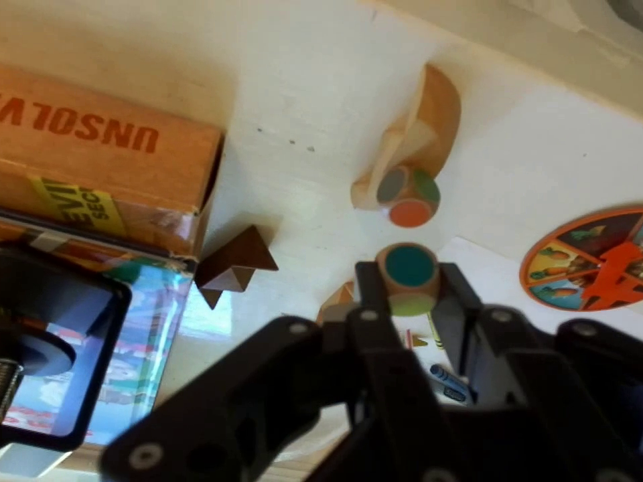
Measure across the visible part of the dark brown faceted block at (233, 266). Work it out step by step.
Actual size ≈ 4.8 cm
Edge pixels: (198, 289), (267, 245)
Size in the image = √((267 - 198)² + (289 - 245)²) = 82 px
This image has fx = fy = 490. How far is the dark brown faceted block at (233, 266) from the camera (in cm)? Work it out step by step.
Depth = focal length · actual size / size in the image = 490 · 4.8 / 82 = 28.7 cm
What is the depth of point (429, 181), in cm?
19.6
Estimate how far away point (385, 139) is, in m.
0.213
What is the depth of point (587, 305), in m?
0.300
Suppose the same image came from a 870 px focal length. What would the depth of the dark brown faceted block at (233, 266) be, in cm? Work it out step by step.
Depth = focal length · actual size / size in the image = 870 · 4.8 / 82 = 50.9 cm
